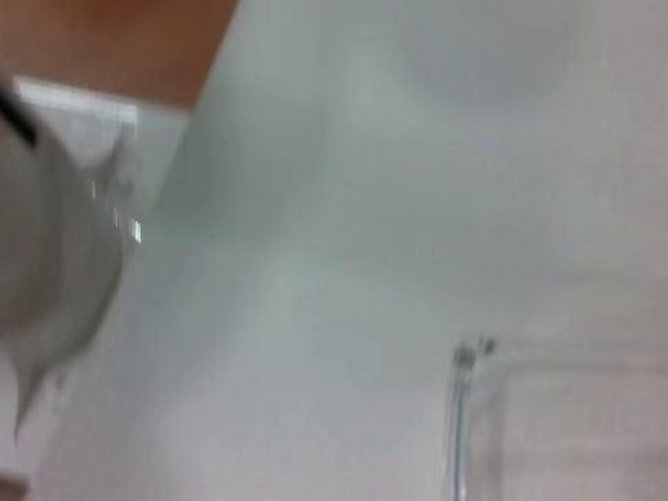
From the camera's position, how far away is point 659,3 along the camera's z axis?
1.024ft

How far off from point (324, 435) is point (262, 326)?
0.041 metres

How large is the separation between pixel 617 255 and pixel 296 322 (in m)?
0.111

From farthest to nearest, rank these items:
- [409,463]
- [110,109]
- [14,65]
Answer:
[14,65]
[110,109]
[409,463]

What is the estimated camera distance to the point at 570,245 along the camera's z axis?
0.289 metres

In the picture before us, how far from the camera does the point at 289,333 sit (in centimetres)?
27.9

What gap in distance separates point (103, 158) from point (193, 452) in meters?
0.466

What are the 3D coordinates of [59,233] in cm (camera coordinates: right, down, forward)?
(-19.4, -1.2, 58.7)

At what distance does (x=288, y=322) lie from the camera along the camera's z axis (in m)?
0.280

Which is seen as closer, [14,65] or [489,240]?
[489,240]

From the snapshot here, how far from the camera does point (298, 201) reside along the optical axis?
29.4 centimetres

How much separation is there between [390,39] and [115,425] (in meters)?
0.170

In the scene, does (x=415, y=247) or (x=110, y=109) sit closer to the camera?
(x=415, y=247)

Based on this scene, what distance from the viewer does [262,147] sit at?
0.301 metres

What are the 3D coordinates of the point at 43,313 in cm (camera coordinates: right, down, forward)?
(-21.1, 4.5, 60.4)

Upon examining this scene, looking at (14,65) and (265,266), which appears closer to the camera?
(265,266)

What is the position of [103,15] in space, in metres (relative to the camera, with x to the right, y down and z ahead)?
(-0.293, -0.300, 1.051)

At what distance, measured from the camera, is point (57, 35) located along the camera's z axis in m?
1.045

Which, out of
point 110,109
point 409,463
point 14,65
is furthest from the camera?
point 14,65

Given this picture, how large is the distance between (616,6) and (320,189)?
0.130m

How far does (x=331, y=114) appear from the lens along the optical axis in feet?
1.001

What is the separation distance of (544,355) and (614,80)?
10.3cm

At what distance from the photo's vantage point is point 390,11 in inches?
12.47
